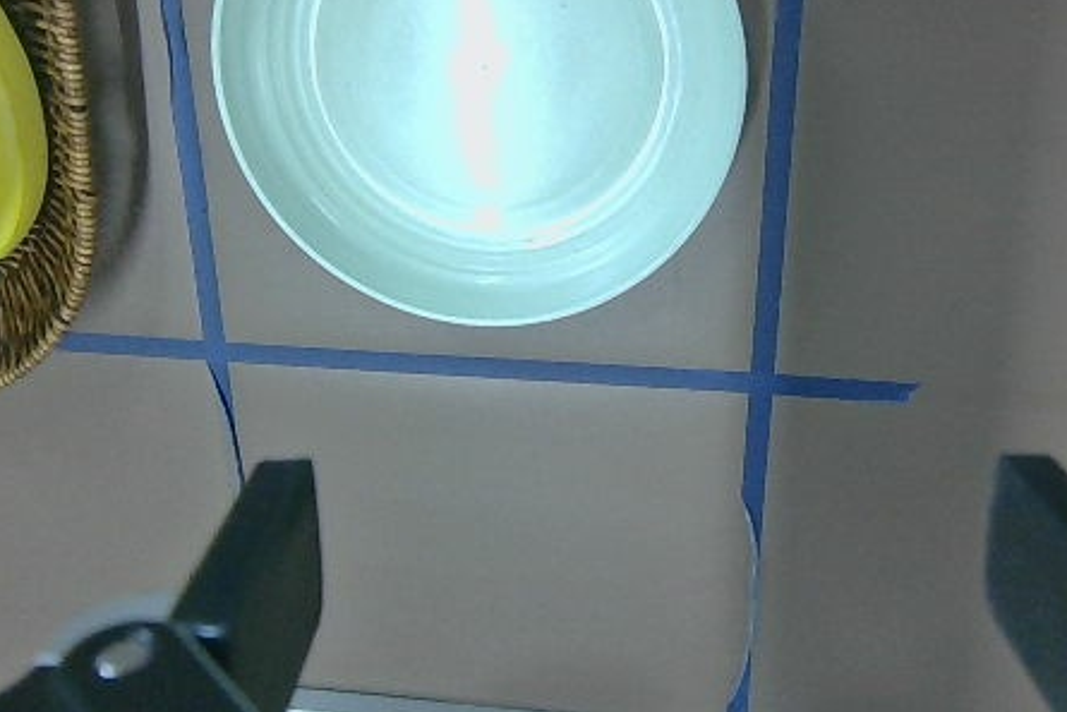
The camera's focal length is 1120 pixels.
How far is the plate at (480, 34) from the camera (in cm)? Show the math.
Physical size ≈ 19.6 cm
Opposite edges: (214, 59), (744, 59)
Size in pixels = 744 - 214 = 530 px
Distance = focal length × physical size / size in pixels = 1120 × 19.6 / 530 = 41.4 cm
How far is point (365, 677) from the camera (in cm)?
55.2
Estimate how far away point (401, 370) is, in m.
0.484
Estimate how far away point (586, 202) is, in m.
0.435
